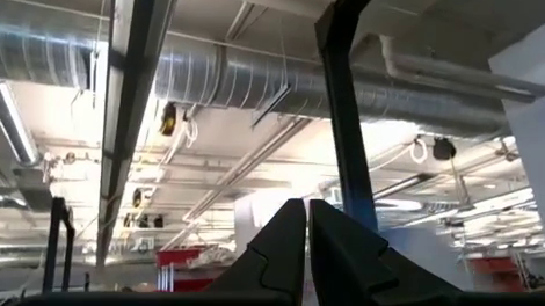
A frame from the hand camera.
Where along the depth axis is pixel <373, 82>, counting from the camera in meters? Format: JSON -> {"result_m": 3.23}
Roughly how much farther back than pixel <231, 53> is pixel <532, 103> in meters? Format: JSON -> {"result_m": 0.98}
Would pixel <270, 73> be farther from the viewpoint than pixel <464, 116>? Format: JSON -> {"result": false}
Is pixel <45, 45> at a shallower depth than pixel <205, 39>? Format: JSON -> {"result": true}
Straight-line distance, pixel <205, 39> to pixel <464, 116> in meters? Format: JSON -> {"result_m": 2.64}
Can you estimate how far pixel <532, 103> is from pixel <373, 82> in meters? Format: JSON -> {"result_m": 1.76}
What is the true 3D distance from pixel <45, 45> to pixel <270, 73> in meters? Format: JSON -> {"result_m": 1.45}
